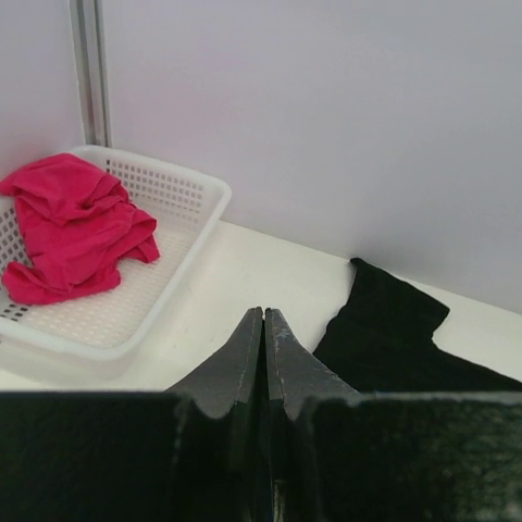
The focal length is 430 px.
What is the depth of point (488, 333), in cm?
66.2
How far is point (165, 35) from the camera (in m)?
0.565
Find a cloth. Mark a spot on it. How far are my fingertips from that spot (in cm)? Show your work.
Where the fingertips would meet: pixel (263, 317), depth ≈ 14.9 cm
Cloth: pixel (81, 223), depth ≈ 56.2 cm
Forward = object depth - fingertip depth = 56.2 - 14.9 = 41.3 cm
Right of the fingertips ≈ -24.6 cm
Down from the fingertips ≈ -7.6 cm
Distance = sqrt(forward^2 + right^2 + down^2) = sqrt(41.3^2 + (-24.6)^2 + (-7.6)^2) = 48.7 cm
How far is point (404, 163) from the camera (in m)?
0.594
